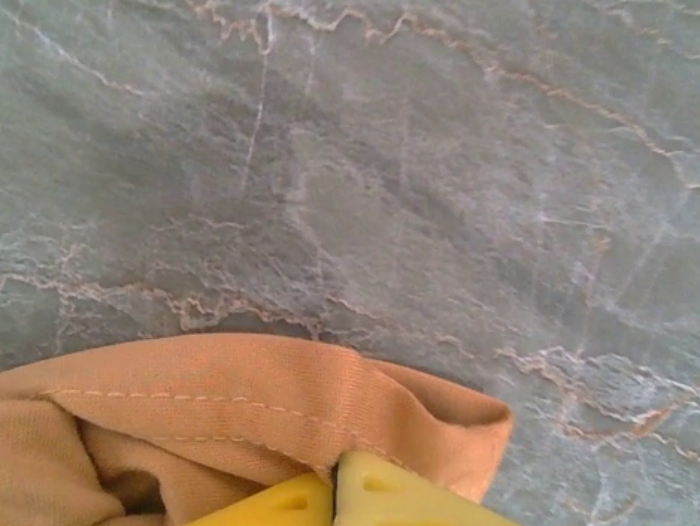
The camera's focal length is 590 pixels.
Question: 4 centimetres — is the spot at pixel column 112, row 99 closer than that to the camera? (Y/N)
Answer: N

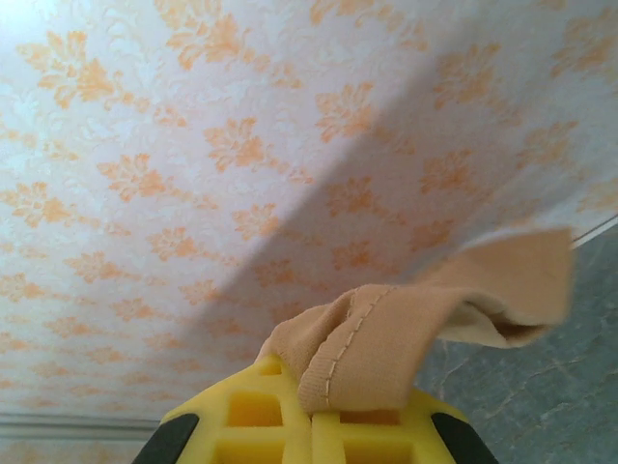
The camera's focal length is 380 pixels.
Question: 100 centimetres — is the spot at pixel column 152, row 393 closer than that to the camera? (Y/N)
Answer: Y

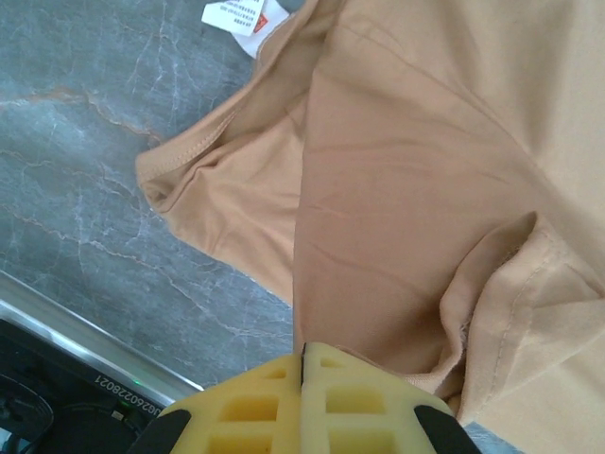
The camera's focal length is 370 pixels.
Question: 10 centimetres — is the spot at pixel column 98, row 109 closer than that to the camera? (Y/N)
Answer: N

